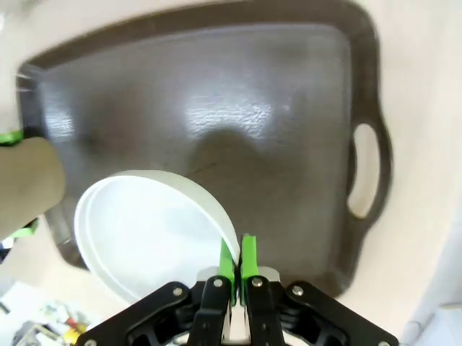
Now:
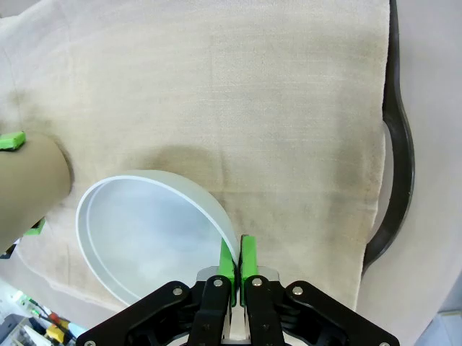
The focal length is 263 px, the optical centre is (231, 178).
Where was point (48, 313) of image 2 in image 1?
[66, 318]
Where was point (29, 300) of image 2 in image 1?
[46, 306]
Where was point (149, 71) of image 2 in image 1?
[201, 92]
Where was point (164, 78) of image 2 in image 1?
[212, 98]
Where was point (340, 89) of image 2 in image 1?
[340, 105]
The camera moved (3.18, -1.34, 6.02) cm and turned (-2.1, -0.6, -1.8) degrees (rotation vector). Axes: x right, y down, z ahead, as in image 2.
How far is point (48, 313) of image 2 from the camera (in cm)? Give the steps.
In image 1: (66, 318)
Lens distortion: too large to triangulate
Estimated depth ≈ 62.8 cm
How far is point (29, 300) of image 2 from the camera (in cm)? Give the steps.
In image 1: (46, 306)
Lens distortion: too large to triangulate
Estimated depth ≈ 60.3 cm
